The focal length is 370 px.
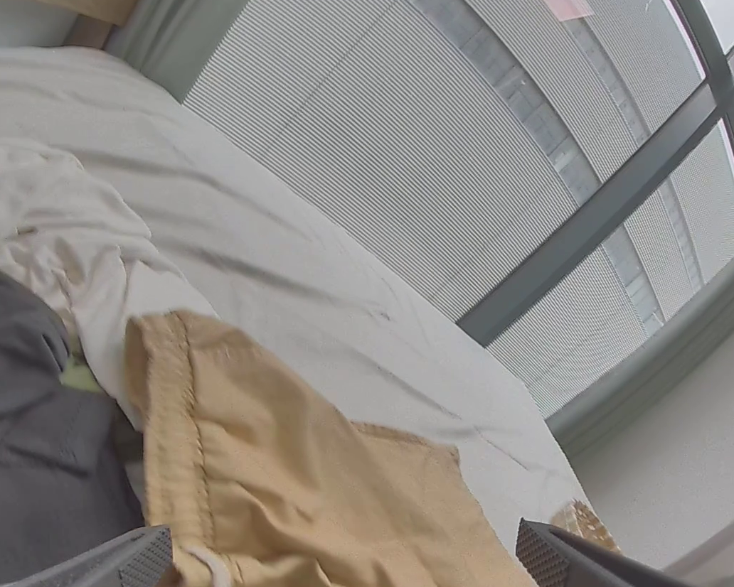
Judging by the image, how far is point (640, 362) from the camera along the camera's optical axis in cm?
148.9

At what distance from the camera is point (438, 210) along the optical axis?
1300 millimetres

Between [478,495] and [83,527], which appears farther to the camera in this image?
[478,495]

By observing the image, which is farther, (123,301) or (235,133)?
(235,133)

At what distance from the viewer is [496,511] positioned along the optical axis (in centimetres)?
47.0

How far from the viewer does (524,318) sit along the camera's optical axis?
1439 millimetres

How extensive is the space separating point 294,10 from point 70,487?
1228mm

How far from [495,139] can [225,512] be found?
1.34 meters

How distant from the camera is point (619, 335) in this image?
1577 millimetres

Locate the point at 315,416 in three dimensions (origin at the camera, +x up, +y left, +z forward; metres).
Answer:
(-0.084, 0.035, 0.242)

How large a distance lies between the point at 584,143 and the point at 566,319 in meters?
0.71

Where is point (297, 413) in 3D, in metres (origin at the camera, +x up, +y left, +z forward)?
(-0.080, 0.046, 0.233)

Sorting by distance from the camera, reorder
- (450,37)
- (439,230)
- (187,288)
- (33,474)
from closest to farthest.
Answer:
(33,474)
(187,288)
(450,37)
(439,230)

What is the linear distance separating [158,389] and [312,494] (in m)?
0.11

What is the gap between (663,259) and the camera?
143.1 centimetres

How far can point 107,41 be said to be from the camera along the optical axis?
768mm

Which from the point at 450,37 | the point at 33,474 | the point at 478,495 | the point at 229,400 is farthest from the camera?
the point at 450,37

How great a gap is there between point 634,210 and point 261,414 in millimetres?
1570

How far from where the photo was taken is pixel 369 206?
49.09 inches

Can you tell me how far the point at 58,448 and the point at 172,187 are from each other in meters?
0.43

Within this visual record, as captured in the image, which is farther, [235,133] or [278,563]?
[235,133]

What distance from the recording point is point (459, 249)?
1385 millimetres

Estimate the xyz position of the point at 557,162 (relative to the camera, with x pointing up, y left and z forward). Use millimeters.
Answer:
(501, -709, 1287)
